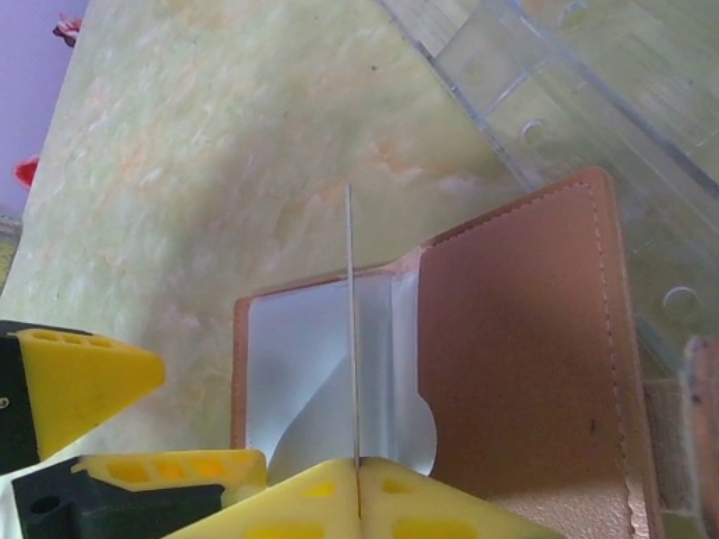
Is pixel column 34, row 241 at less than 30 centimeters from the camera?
No
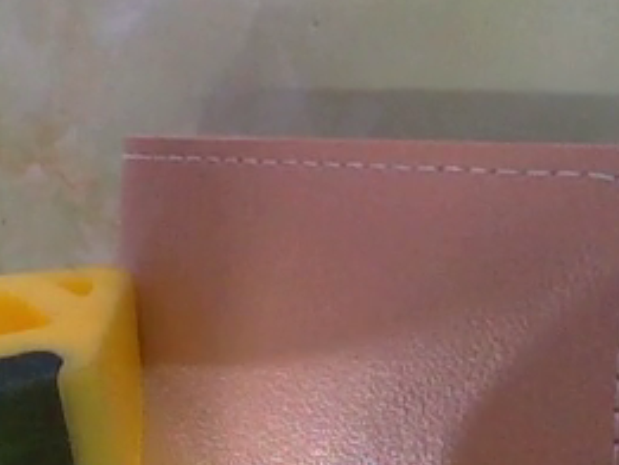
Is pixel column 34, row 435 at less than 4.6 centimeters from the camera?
No
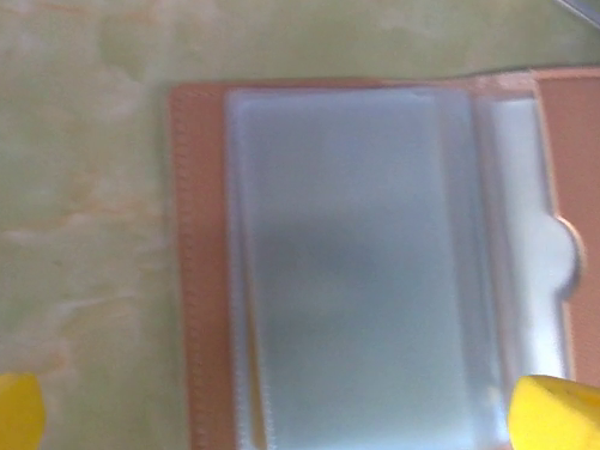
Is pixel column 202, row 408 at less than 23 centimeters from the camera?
Yes
